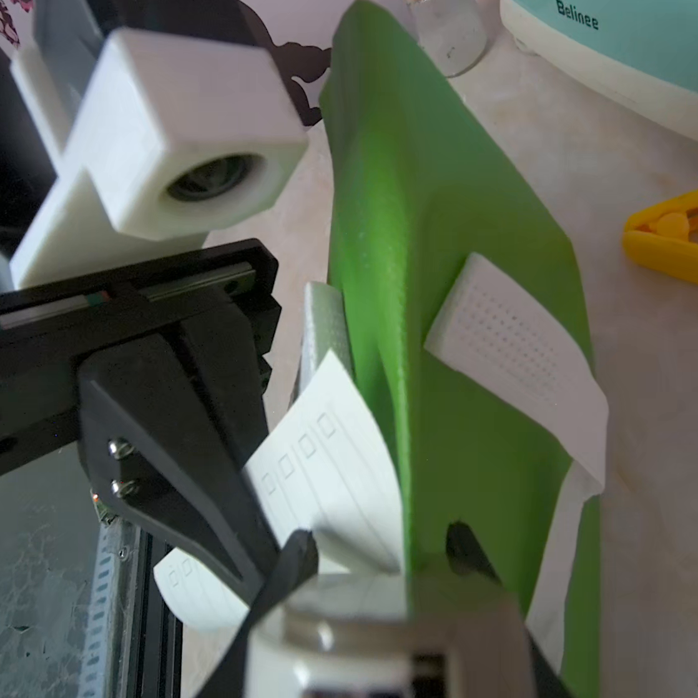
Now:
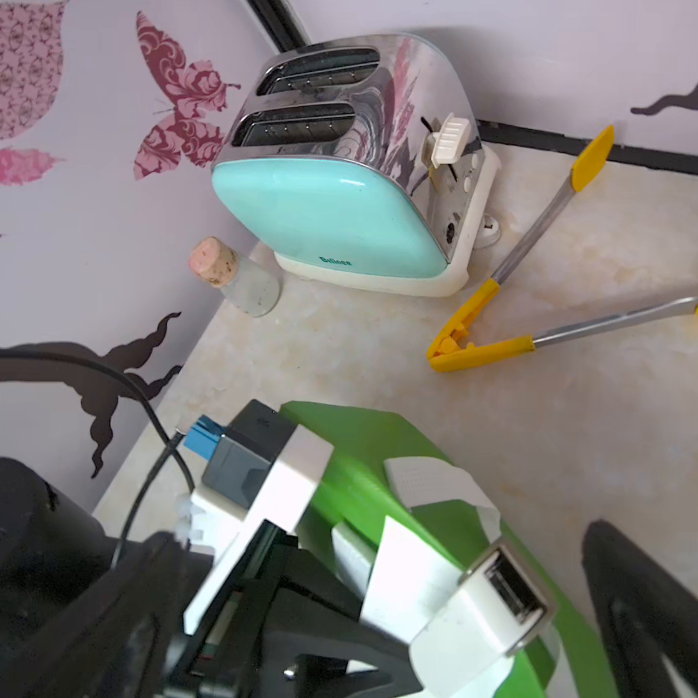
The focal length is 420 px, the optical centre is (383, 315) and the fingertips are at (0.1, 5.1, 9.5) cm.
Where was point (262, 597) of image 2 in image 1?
[124, 324]
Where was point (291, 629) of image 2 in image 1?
[120, 397]
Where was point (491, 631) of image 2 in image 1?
out of view
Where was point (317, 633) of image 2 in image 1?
[155, 433]
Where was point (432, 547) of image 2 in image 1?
[390, 448]
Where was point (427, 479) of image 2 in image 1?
[521, 350]
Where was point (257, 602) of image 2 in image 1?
[111, 325]
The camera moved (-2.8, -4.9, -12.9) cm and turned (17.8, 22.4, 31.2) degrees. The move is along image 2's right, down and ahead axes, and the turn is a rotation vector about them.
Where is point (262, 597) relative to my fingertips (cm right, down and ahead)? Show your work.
Same point in image 1: (124, 324)
Lens distortion: small
With the camera's turn undone = (124, 324) rotated by (-17.8, -22.4, -31.2) degrees = (-134, 780)
Parallax in x = -134 - 262 = -396 px
Pixels from centre = -134 - 383 = -517 px
Depth = (focal length * move right - pixels from centre * move ahead) / parallax = (420 * (-2.8) - (-517) * (-12.9)) / (-396) = (-1176 - 6669.3) / (-396) = -7845.3 / (-396) = 19.8 cm
Right of the camera ≈ -5.7 cm
Down from the camera ≈ 12.4 cm
From the fingertips = (right, down, depth) - fingertips = (-5.7, 12.4, 19.8) - (0.1, 5.1, 9.5) = (-5.8, 7.3, 10.3) cm
Would closing now pinch that exact spot? no
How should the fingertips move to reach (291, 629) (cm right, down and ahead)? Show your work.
Same point in image 1: (120, 397)
Lens distortion: small
With the camera's turn undone = (120, 397) rotated by (-17.8, -22.4, -31.2) degrees = (-101, 916)
Parallax in x = -101 - 291 = -392 px
Pixels from centre = -101 - 383 = -484 px
Depth = (focal length * move right - pixels from centre * move ahead) / parallax = (420 * (-2.8) - (-484) * (-12.9)) / (-392) = (-1176 - 6243.6) / (-392) = -7419.6 / (-392) = 18.9 cm
Right of the camera ≈ -4.1 cm
Down from the camera ≈ 13.2 cm
From the fingertips = (right, down, depth) - fingertips = (-4.1, 13.2, 18.9) - (0.1, 5.1, 9.5) = (-4.2, 8.1, 9.4) cm
Would closing now pinch that exact spot? no
